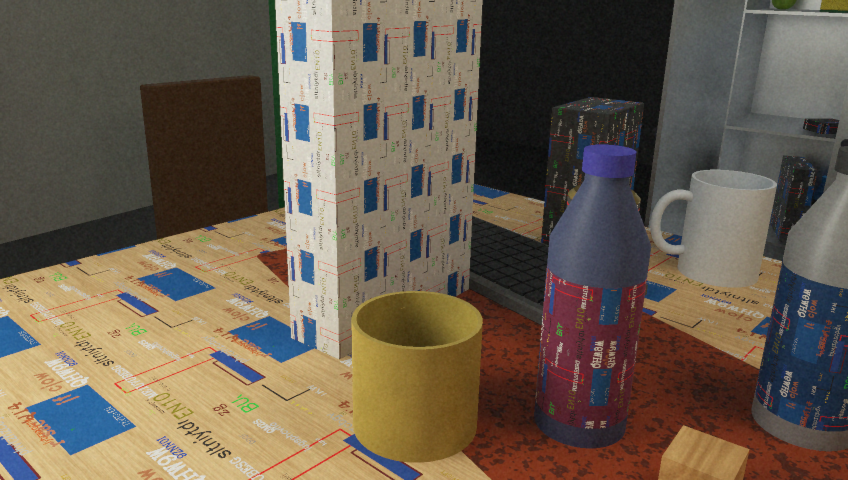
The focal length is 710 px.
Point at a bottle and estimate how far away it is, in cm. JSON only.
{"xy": [593, 306], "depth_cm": 41.8}
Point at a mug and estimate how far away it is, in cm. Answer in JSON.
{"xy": [720, 226], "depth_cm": 68.6}
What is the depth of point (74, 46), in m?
2.72
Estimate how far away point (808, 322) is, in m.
0.43
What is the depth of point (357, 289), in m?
0.55
